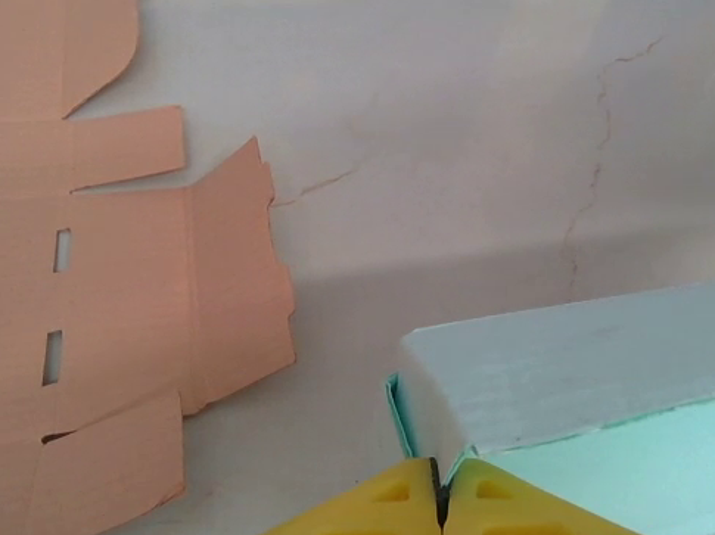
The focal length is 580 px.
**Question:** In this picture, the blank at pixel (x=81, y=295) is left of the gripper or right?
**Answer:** left

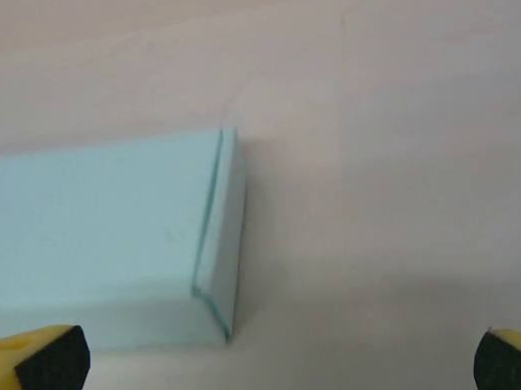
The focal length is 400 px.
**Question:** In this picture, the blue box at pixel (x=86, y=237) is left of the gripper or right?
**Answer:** left

